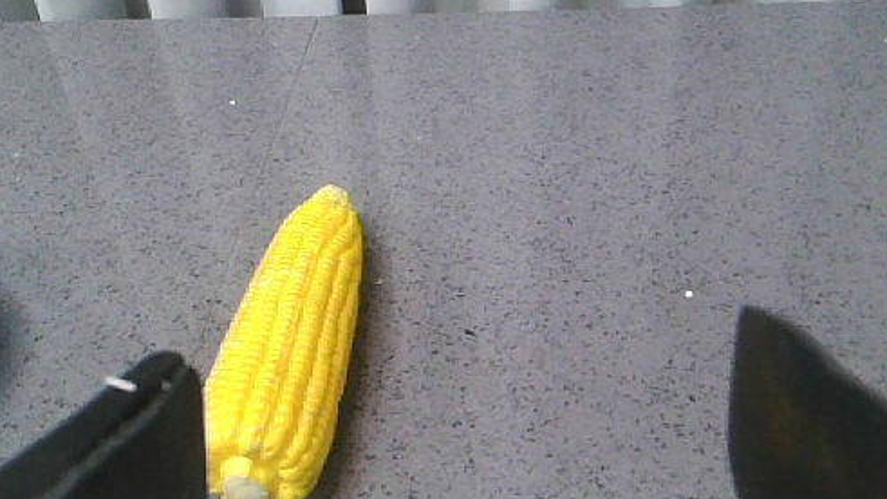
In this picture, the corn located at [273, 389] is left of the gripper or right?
left
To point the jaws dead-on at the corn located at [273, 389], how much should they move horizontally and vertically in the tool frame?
69 millimetres to the left / 117 millimetres down
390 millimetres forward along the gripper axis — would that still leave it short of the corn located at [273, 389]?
no
